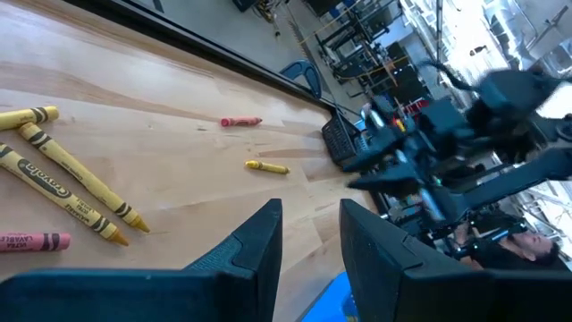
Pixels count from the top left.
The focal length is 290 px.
**Question:** Reading the photo row by row from the bottom, which of the red crayon at (233, 121) or the pink crayon at (16, 241) would you reach first?
A. the pink crayon
B. the red crayon
**Answer:** A.

**Question:** If this photo were rotated 90 degrees clockwise, would the red crayon at (233, 121) be above or below the yellow crayon at (45, 143)?
A. above
B. below
**Answer:** B.

**Question:** In standard image pixel coordinates, would the check x(the red crayon at (233, 121)) < x(the pink crayon at (16, 241)) pass?
A. yes
B. no
**Answer:** B.

**Question:** Suppose the pink crayon at (16, 241) and the red crayon at (233, 121) were aligned directly in front of the lens, one behind the other. Which would hide the other, the pink crayon at (16, 241) or the red crayon at (233, 121)?
A. the red crayon
B. the pink crayon
**Answer:** B.

